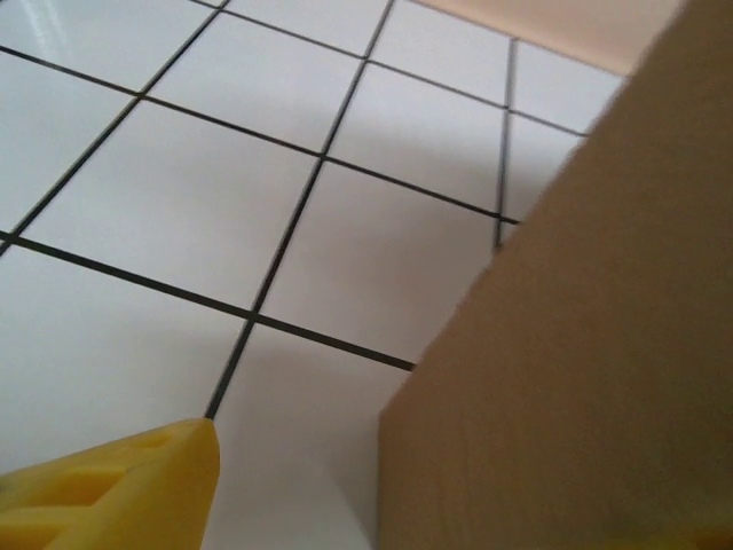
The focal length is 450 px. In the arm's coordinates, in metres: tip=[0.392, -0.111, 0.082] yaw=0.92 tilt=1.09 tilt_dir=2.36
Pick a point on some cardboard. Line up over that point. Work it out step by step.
Cardboard: pixel (607, 34)
Going straight down, the gripper lands at: (315, 498)
Error right in the picture ≈ 0.214 m
Error up in the picture ≈ 0.353 m
Picture right, in the arm's axes = (cos(yaw), sin(yaw)) = (cos(0.92), sin(0.92)) = (0.606, 0.796)
Picture up, in the arm's axes = (-sin(yaw), cos(yaw)) = (-0.796, 0.606)
Move = error right × picture right + error up × picture up = 0.214 × (0.606, 0.796) + 0.353 × (-0.796, 0.606) = (-0.151, 0.384) m
Target = tip + move = (0.392, -0.111) + (-0.151, 0.384) = (0.241, 0.273) m
Length of the move = √((-0.151)² + 0.384²) = 0.413 m
Lined up to begin with (within 0.02 m)? 0.413 ≥ 0.02, so no
